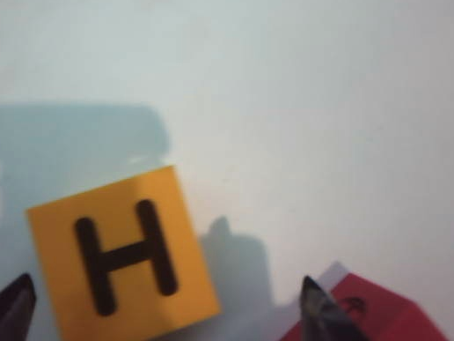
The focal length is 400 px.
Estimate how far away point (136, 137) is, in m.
0.186
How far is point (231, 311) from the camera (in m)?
0.177
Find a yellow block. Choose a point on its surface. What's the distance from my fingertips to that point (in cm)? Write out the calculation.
Where the fingertips would meet: pixel (165, 290), depth ≈ 9.5 cm
Yellow block: pixel (142, 309), depth ≈ 12.7 cm
Forward = object depth - fingertip depth = 12.7 - 9.5 = 3.2 cm
Right of the fingertips ≈ -1.0 cm
Down from the fingertips ≈ 1.9 cm
Straight-line distance = √(forward² + right² + down²) = √(3.2² + (-1.0)² + 1.9²) = 3.9 cm
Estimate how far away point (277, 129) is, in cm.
19.1
